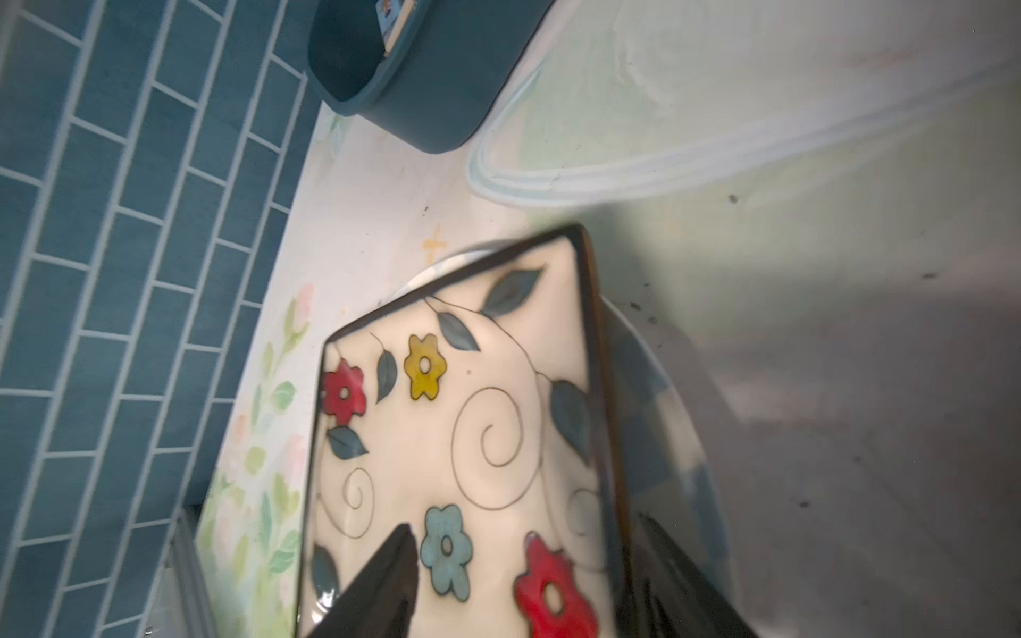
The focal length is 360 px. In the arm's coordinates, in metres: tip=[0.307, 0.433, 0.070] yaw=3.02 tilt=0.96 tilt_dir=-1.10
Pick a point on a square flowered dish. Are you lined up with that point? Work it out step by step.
Square flowered dish: pixel (466, 430)
Spot straight below the gripper: (576, 517)
Gap right in the picture ≈ -0.054 m
Gap up in the picture ≈ 0.027 m
Picture right, in the arm's axes = (cos(yaw), sin(yaw)) = (cos(3.02), sin(3.02)) = (-0.993, 0.121)
Picture up, in the arm's axes = (-sin(yaw), cos(yaw)) = (-0.121, -0.993)
Move = gap right × picture right + gap up × picture up = -0.054 × (-0.993, 0.121) + 0.027 × (-0.121, -0.993) = (0.050, -0.033) m
New position = tip + move = (0.307, 0.433) + (0.050, -0.033) = (0.357, 0.400) m
Distance to move = √(0.050² + (-0.033)²) = 0.060 m
Lined up (within 0.02 m)? 0.060 ≥ 0.02, so no
